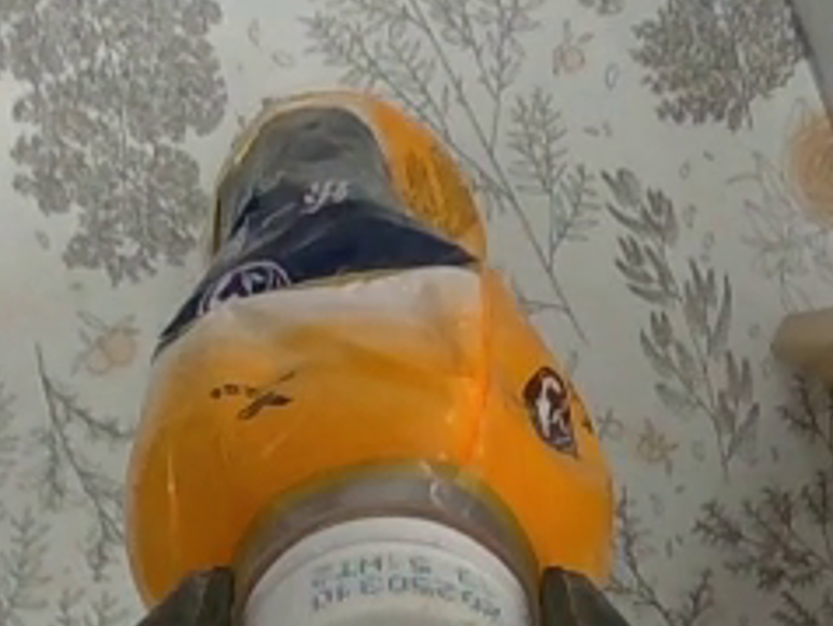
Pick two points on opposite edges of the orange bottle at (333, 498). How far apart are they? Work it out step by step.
Real size ~ 5.7 cm
Edges: (149, 597), (564, 377)
Size in pixels = sqrt((564 - 149)**2 + (597 - 377)**2) = 470 px
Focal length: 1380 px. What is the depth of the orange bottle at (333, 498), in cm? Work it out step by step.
Distance = focal length * real size / size in pixels = 1380 * 5.7 / 470 = 16.7 cm
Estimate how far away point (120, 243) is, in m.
0.436
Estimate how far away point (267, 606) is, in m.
0.133
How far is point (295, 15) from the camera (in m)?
0.443
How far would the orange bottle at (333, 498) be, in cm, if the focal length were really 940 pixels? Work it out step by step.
Distance = focal length * real size / size in pixels = 940 * 5.7 / 470 = 11.4 cm
